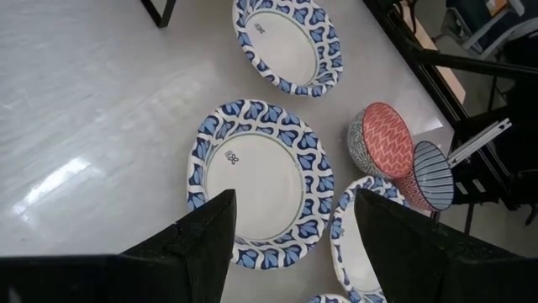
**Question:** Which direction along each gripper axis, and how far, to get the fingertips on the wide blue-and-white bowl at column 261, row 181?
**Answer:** 24mm left, 92mm down, 212mm forward

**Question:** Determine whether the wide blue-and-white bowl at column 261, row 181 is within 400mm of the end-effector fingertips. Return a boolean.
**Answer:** true

